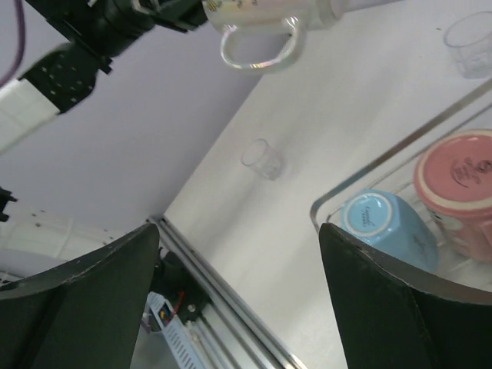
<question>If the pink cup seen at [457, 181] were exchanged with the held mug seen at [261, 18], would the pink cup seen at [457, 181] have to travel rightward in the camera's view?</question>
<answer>no</answer>
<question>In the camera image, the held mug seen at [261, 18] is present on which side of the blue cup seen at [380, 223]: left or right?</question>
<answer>left</answer>
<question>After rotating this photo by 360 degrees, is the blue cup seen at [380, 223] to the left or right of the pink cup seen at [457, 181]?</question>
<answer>left</answer>
